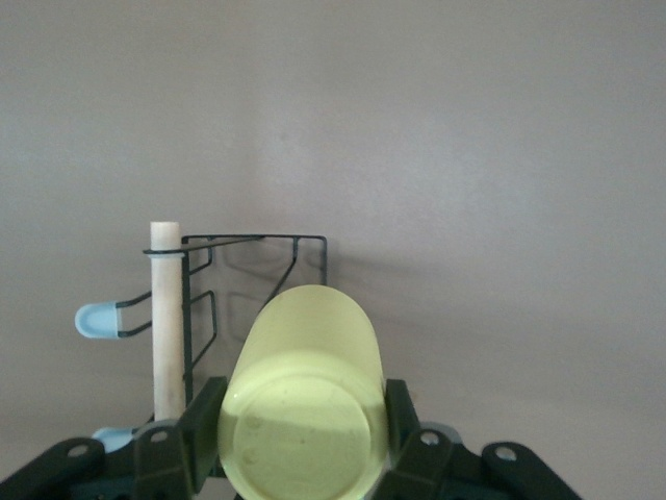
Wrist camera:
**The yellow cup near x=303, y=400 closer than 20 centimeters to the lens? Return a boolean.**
True

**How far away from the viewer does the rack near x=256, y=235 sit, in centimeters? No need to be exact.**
37 centimeters

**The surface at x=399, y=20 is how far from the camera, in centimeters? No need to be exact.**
35 centimeters

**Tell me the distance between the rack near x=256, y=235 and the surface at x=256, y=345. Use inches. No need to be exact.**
9 inches

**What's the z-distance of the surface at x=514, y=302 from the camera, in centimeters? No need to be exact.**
35 centimeters

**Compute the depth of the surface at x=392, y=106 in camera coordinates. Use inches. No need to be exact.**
14 inches

